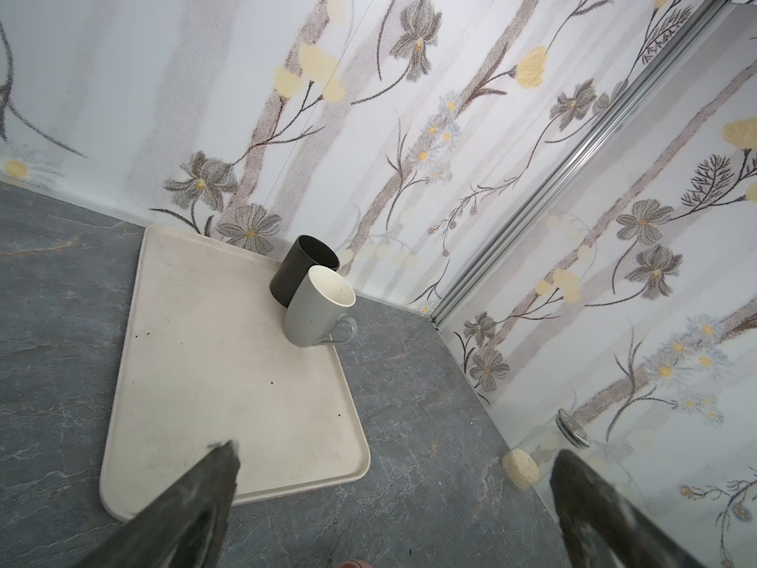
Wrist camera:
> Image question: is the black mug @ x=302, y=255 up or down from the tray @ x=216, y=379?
up
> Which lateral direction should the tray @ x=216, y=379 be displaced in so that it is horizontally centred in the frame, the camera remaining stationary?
right
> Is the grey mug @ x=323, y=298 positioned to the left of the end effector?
yes
